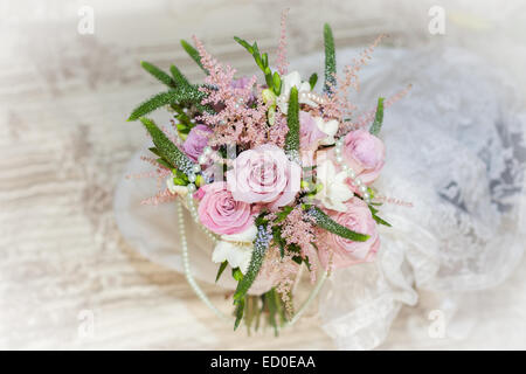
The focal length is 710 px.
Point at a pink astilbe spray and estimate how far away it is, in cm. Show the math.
Position in the image: (232, 105)
Opposite edges: (194, 36), (253, 146)
Apparent span = √((253 − 194)² + (146 − 36)²) = 125 px
Physical span ≈ 10.8 cm
Distance = focal length × physical span ÷ apparent span = 710 × 10.8 ÷ 125 = 61.3 cm
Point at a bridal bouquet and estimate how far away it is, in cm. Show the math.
Position in the image: (269, 173)
Opposite edges: (196, 37), (316, 290)
Apparent span = √((316 − 196)² + (290 − 37)²) = 280 px
Physical span ≈ 24.8 cm
Distance = focal length × physical span ÷ apparent span = 710 × 24.8 ÷ 280 = 62.9 cm
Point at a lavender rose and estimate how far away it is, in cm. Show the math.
Position in the image: (264, 177)
Opposite edges: (227, 173), (299, 180)
Apparent span = √((299 − 227)² + (180 − 173)²) = 72 px
Physical span ≈ 6.1 cm
Distance = focal length × physical span ÷ apparent span = 710 × 6.1 ÷ 72 = 60.2 cm
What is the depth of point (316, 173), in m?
0.618
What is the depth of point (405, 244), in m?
0.788
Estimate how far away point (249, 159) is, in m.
0.591
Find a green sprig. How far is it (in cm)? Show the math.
Position in the image: (254, 262)
Opposite edges: (236, 303), (265, 224)
Apparent span = √((265 − 236)² + (303 − 224)²) = 84 px
Physical span ≈ 7.3 cm
Distance = focal length × physical span ÷ apparent span = 710 × 7.3 ÷ 84 = 61.7 cm
